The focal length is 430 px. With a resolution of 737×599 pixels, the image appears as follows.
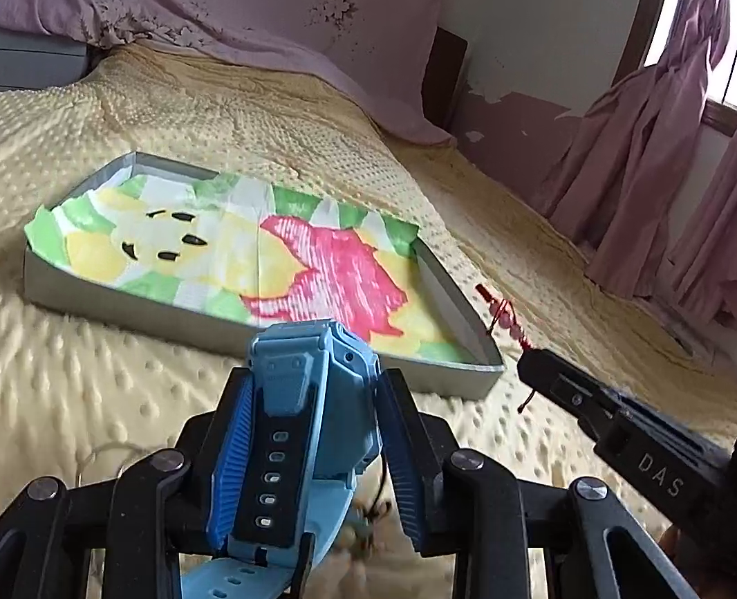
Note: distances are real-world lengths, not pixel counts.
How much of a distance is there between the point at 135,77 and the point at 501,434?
1.040 metres

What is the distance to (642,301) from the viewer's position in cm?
86.2

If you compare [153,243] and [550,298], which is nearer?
[153,243]

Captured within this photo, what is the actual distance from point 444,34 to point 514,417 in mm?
1793

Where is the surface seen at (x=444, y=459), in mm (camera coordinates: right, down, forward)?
(16, 32, 82)

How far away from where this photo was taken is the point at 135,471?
0.068 m

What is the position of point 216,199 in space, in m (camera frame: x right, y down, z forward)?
(-0.156, -0.103, 0.412)

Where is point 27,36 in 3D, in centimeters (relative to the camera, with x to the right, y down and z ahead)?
(-101.0, -79.3, 78.6)

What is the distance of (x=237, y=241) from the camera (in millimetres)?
374

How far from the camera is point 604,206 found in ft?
3.282

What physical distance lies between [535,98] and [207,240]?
4.677ft

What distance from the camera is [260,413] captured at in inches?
4.02

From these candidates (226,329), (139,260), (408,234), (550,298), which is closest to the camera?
(226,329)

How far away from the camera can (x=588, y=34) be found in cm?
109.7

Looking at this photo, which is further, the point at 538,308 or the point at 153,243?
the point at 538,308

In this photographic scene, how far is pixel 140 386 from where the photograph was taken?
0.638 ft

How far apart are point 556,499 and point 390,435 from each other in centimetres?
4.2

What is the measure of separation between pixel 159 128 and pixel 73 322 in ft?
1.351

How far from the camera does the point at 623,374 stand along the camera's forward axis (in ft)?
1.975

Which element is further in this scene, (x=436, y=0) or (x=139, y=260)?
(x=436, y=0)

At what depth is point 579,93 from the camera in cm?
115.5

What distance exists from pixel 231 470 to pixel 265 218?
373 millimetres

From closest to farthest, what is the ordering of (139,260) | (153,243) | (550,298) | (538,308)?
1. (139,260)
2. (153,243)
3. (538,308)
4. (550,298)
